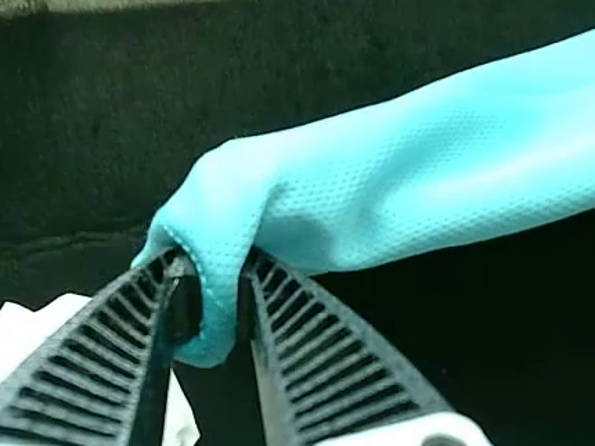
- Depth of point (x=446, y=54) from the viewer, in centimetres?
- Roughly 37.3 cm from the viewpoint.
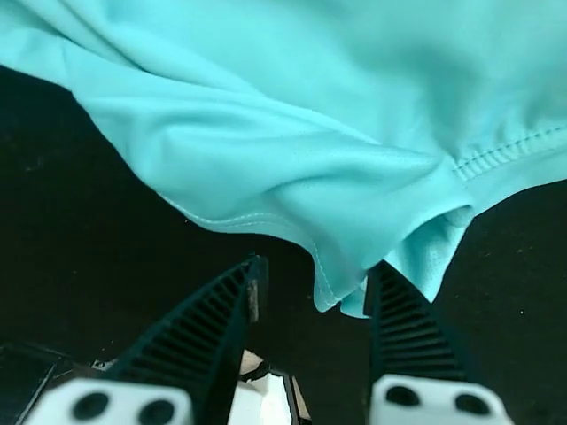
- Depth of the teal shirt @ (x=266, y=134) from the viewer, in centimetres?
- Roughly 13.9 cm from the viewpoint.
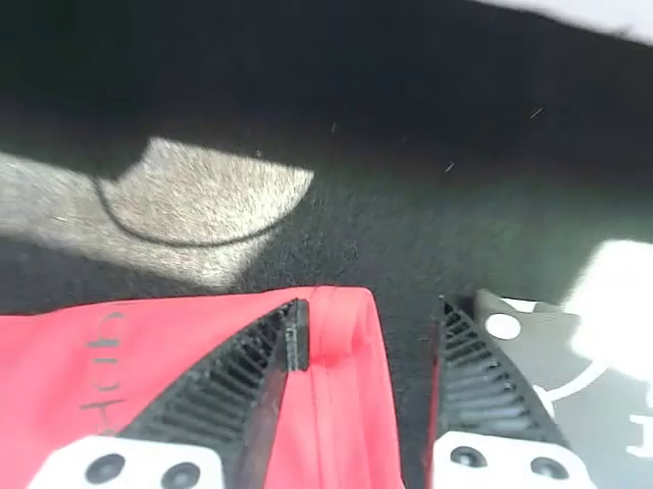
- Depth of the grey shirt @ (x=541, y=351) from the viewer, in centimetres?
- Roughly 19.1 cm from the viewpoint.
